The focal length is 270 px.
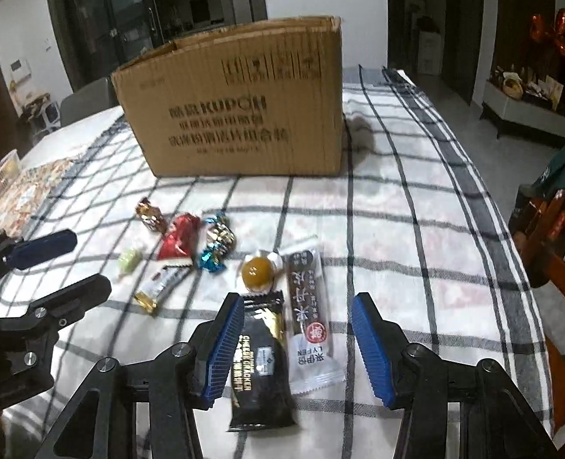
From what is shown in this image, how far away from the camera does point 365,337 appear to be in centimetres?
9.1

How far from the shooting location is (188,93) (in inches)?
8.51

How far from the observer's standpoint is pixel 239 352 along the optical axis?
0.509 feet

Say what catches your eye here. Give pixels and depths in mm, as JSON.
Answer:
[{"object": "black cracker pack", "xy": [260, 362], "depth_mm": 149}]

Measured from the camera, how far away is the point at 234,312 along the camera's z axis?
0.344ft

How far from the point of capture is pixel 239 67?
0.191 m

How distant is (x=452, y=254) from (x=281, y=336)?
0.488 ft

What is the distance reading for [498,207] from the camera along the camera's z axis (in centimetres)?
110.7

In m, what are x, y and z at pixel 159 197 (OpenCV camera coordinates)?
(-0.146, -0.038, 0.292)

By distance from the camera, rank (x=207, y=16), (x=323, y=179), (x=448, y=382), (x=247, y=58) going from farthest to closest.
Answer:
(x=207, y=16) > (x=323, y=179) > (x=247, y=58) > (x=448, y=382)

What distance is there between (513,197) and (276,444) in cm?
171.9

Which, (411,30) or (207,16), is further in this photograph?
(207,16)

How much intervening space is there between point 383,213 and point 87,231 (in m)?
0.341

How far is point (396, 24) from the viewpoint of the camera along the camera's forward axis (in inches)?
91.80

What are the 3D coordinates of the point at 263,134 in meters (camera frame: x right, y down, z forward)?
(-0.019, -0.089, 0.243)

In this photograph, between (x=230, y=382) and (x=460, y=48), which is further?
(x=460, y=48)

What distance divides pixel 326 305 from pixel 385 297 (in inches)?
1.73

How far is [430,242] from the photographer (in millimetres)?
198
